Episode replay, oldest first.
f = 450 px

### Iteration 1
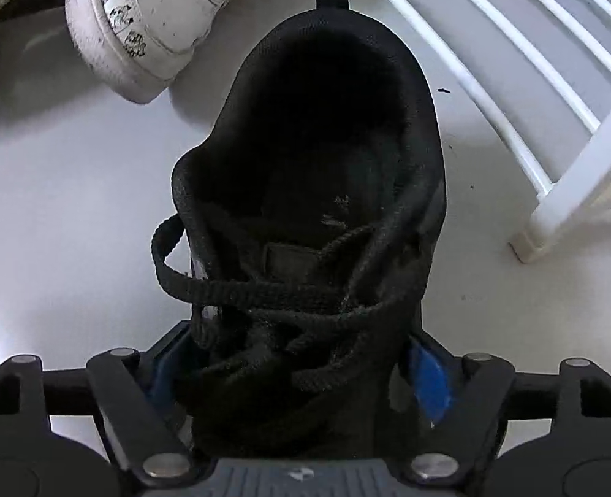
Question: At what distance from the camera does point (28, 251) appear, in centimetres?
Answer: About 25.4 cm.

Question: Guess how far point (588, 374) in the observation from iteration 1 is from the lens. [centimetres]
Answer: About 7.7 cm.

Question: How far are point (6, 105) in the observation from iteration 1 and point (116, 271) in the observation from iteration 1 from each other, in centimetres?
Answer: About 20.8 cm.


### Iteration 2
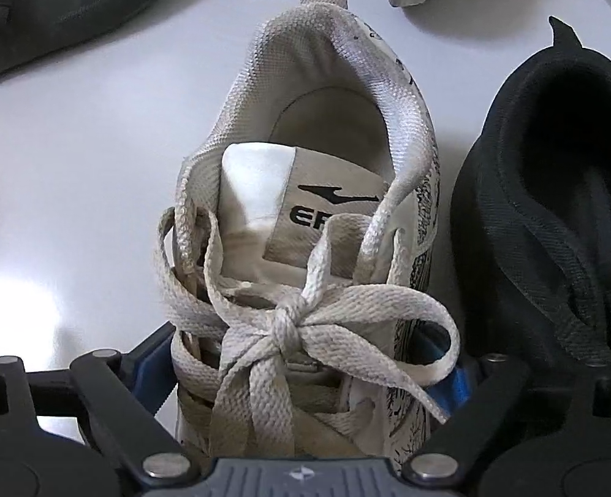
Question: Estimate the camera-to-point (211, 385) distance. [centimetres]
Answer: About 10.5 cm.

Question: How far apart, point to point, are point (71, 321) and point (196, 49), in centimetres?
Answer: About 22.0 cm.

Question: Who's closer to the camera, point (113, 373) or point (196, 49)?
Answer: Point (113, 373).


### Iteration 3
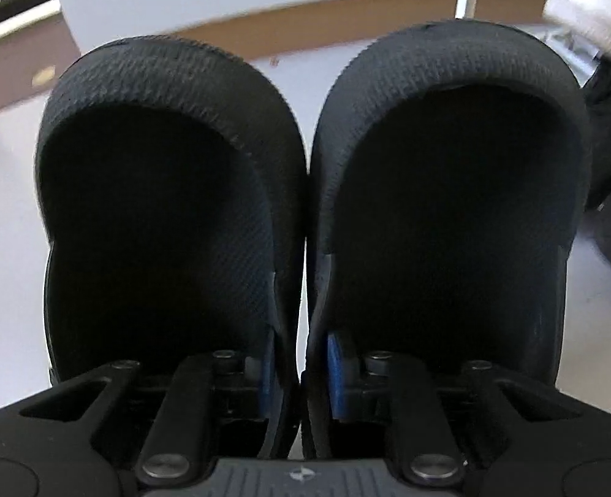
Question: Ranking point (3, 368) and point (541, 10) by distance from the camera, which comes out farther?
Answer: Point (541, 10).

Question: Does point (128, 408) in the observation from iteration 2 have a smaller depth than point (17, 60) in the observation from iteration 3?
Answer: Yes.

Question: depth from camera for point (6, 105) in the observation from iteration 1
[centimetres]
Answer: About 31.2 cm.

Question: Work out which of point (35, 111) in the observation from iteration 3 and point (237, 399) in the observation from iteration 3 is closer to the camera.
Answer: Point (237, 399) in the observation from iteration 3.

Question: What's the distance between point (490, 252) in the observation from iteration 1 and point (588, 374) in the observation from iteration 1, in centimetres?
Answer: About 17.8 cm.

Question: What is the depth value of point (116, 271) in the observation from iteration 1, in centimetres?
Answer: About 24.7 cm.

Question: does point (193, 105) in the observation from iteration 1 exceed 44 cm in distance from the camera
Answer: No.

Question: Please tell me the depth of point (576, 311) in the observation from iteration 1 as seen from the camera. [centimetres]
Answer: About 23.0 cm.

